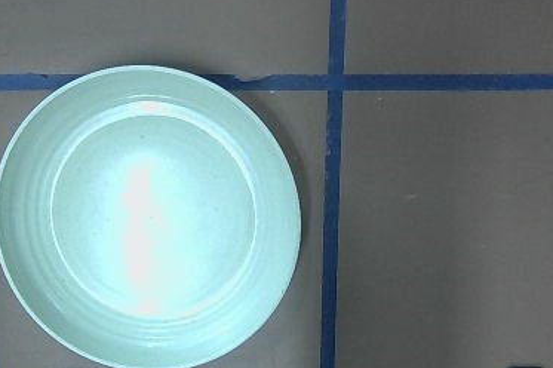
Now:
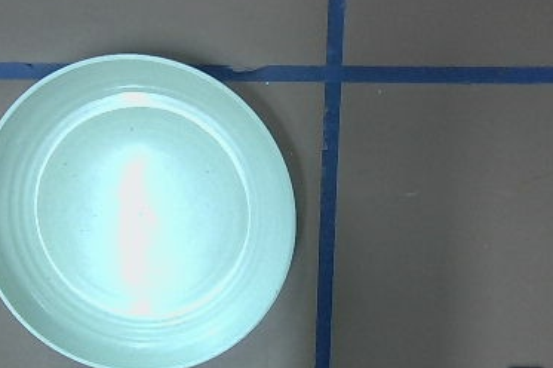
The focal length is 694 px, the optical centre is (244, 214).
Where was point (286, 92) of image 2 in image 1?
[291, 100]
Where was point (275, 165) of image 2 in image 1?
[280, 170]
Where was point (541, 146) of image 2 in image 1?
[536, 149]
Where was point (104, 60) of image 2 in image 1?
[116, 71]
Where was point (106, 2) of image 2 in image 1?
[117, 15]
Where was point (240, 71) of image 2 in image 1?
[247, 81]
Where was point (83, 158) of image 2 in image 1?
[96, 164]
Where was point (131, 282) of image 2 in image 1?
[142, 284]
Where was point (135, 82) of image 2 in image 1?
[146, 91]
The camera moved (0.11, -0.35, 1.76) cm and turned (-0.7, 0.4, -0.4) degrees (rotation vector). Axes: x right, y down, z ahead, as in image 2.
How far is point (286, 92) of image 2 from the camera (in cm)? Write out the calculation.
In image 1: (291, 100)
Lens distortion: small
With the camera's turn undone = (291, 100) rotated by (0.7, -0.4, 0.4) degrees = (287, 92)
Shift in x = 287 - 286 = 1 px, too small to triangulate
Depth ≈ 42.2 cm
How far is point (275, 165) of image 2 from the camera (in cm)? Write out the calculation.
In image 1: (280, 170)
Lens distortion: small
With the camera's turn undone = (280, 170) rotated by (0.7, -0.4, 0.4) degrees = (276, 162)
Shift in y = 162 - 165 = -3 px, too small to triangulate
Depth ≈ 41.6 cm
